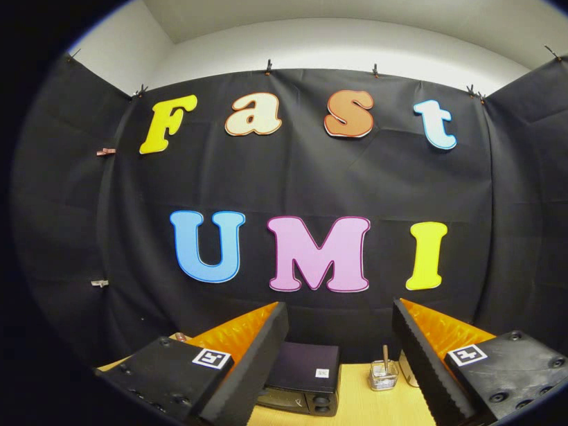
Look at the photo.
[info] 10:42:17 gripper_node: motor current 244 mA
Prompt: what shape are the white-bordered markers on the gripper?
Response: they're square.

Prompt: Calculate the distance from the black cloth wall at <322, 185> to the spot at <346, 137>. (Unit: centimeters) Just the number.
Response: 23.1

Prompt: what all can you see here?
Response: there are colorful letters on a dark backdrop, some clips, two gripper fingers, a dark boxy appliance and a small clear container on a table.

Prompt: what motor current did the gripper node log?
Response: it logged a motor current of 244 mA.

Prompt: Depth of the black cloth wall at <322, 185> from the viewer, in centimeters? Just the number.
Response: 75.8

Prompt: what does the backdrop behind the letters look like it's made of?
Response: black fabric

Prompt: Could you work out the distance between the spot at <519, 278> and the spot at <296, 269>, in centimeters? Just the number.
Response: 94.9

